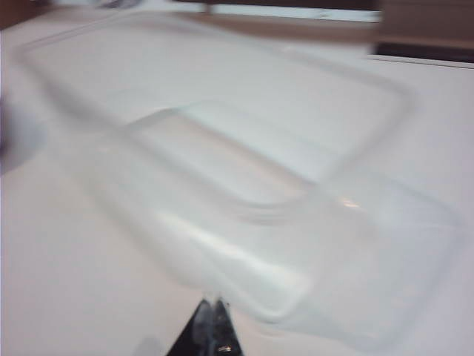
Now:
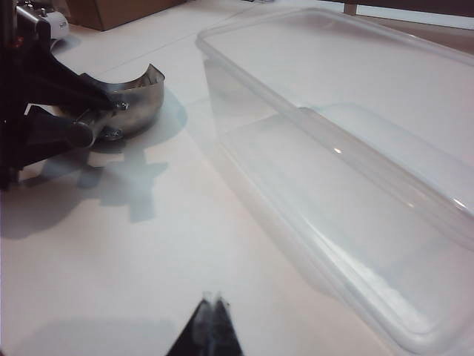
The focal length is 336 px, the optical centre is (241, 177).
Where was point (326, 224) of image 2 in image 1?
[188, 218]
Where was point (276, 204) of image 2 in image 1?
[140, 208]
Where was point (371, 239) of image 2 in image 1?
[228, 224]
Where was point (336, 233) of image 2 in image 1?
[197, 225]
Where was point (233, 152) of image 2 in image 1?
[96, 163]
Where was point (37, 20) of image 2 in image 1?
out of view
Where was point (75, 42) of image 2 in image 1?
out of view
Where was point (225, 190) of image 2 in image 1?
[86, 205]
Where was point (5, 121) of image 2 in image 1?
out of view
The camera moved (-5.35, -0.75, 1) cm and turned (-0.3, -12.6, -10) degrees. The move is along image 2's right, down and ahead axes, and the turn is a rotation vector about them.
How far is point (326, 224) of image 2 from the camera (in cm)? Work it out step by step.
Same point in image 1: (188, 218)
Lens distortion: small
Corrected for the turn = (188, 218) rotated by (0.3, 12.6, 10) degrees = (256, 212)
Disparity in x = 256 - 326 = -70 px
Pixels from centre = 256 - 241 = 15 px
Depth = (focal length × move right - pixels from centre × move ahead) / disparity = (336 × (-5.35) - 15 × 1) / (-70) = (-1797.6 - 15) / (-70) = -1812.6 / (-70) = 25.9 cm
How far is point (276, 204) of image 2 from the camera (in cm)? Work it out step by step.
Same point in image 1: (140, 208)
Lens distortion: small
Corrected for the turn = (140, 208) rotated by (0.3, 12.6, 10) degrees = (213, 194)
Disparity in x = 213 - 276 = -63 px
Pixels from centre = 213 - 241 = -28 px
Depth = (focal length × move right - pixels from centre × move ahead) / disparity = (336 × (-5.35) - (-28) × 1) / (-63) = (-1797.6 - (-28)) / (-63) = -1769.6 / (-63) = 28.1 cm
